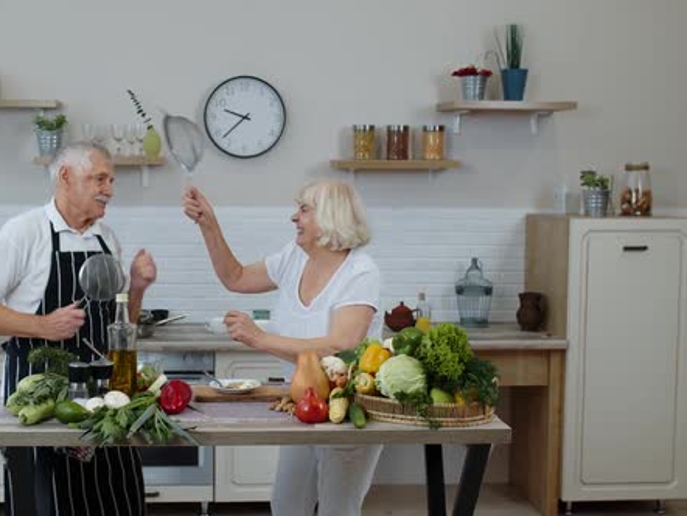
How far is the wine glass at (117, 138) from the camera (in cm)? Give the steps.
Opposite edges: (118, 125), (118, 154)
True span ~ 14.7 cm
Span in pixels = 154 - 125 = 29 px
Focal length ~ 1160 px
Distance from the camera = focal length * true span / span in pixels = 1160 * 14.7 / 29 = 588.0 cm
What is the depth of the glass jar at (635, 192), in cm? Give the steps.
Opposite edges: (636, 162), (636, 216)
True span ~ 27.0 cm
Span in pixels = 216 - 162 = 54 px
Distance from the camera = focal length * true span / span in pixels = 1160 * 27.0 / 54 = 580.0 cm
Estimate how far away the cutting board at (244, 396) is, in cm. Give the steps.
Opposite edges: (192, 393), (287, 393)
True span ~ 28.3 cm
Span in pixels = 287 - 192 = 95 px
Distance from the camera = focal length * true span / span in pixels = 1160 * 28.3 / 95 = 345.6 cm
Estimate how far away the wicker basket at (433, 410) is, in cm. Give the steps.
Opposite edges: (359, 403), (495, 414)
True span ~ 37.0 cm
Span in pixels = sqrt((495 - 359)**2 + (414 - 403)**2) = 136 px
Distance from the camera = focal length * true span / span in pixels = 1160 * 37.0 / 136 = 315.6 cm
